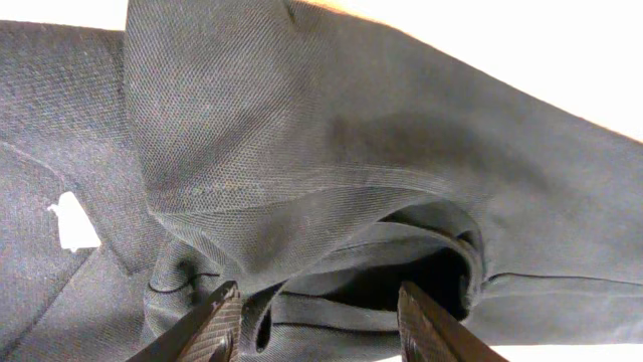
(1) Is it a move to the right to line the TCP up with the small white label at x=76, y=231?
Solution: no
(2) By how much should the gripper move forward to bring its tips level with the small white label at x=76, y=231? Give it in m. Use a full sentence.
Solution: Counting only the direction the gripper points, the small white label at x=76, y=231 is ahead of the jaw tips by 0.052 meters.
